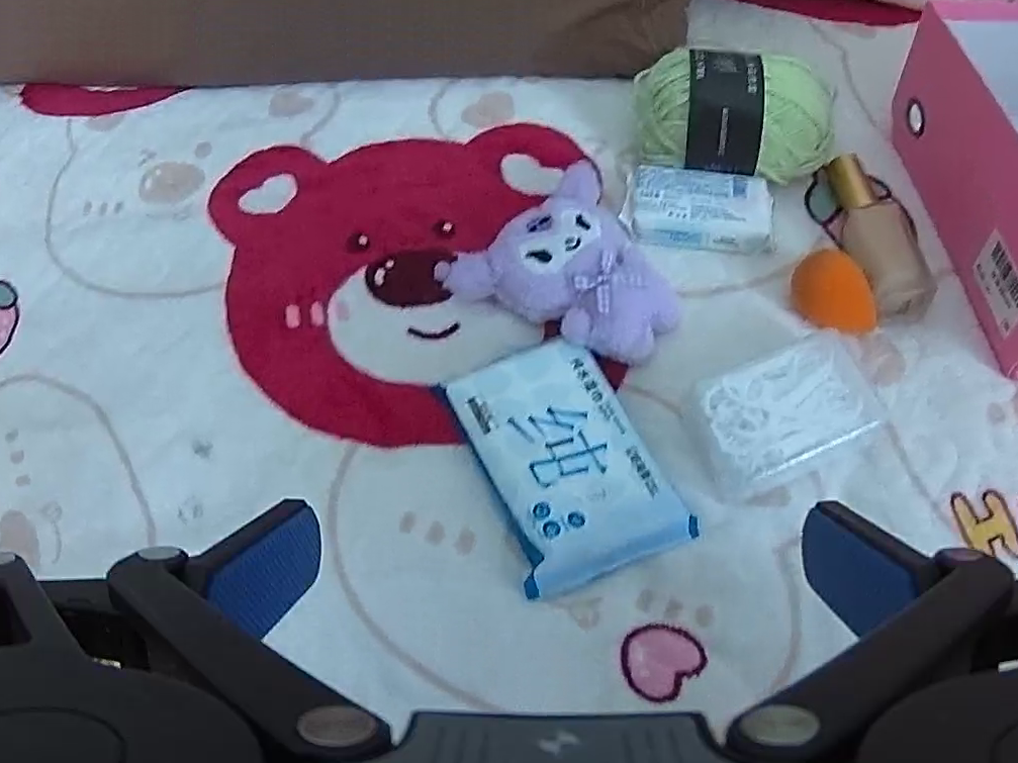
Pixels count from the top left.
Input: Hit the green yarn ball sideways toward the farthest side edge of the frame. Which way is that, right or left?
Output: left
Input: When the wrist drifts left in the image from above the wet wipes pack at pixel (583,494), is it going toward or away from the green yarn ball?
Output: away from
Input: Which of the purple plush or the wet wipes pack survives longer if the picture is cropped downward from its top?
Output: the wet wipes pack
